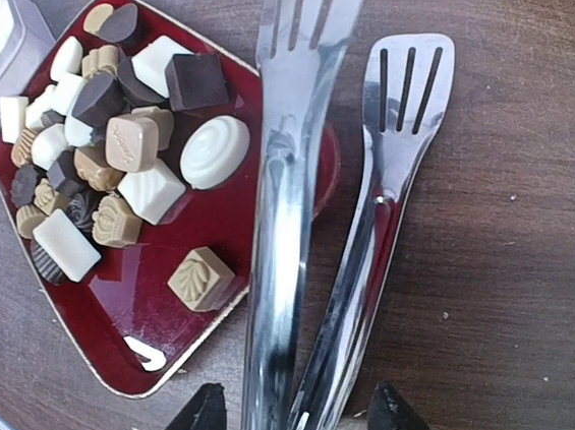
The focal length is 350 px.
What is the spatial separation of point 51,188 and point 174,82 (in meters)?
0.108

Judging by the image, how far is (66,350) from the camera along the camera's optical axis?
0.179m

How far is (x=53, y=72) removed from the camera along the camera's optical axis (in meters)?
0.199

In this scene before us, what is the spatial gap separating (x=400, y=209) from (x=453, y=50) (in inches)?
3.37

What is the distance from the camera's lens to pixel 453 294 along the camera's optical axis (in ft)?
0.437

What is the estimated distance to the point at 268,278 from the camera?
10.9 cm

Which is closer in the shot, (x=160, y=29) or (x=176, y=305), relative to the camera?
(x=176, y=305)

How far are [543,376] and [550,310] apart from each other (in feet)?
0.103

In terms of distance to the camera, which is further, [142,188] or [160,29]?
[160,29]

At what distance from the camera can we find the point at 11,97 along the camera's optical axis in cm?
19.3

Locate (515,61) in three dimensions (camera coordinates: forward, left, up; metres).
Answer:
(0.140, -0.118, 0.080)

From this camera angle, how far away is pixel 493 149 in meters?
0.138

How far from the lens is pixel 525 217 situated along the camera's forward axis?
0.425 ft

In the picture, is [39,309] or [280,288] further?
[39,309]

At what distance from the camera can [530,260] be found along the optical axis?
126 mm

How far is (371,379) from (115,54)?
0.750ft

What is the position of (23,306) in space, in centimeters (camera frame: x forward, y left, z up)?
(19.5, 19.2, -6.7)

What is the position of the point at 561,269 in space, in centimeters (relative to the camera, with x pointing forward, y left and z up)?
(12.1, -12.4, -2.5)

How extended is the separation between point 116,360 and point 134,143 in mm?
114

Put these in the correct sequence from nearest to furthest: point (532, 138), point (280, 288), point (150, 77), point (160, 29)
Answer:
point (280, 288) → point (532, 138) → point (150, 77) → point (160, 29)

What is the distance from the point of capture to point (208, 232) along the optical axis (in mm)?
164

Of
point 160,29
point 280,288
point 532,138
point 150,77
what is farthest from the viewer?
point 160,29

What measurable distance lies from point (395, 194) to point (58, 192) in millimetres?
184
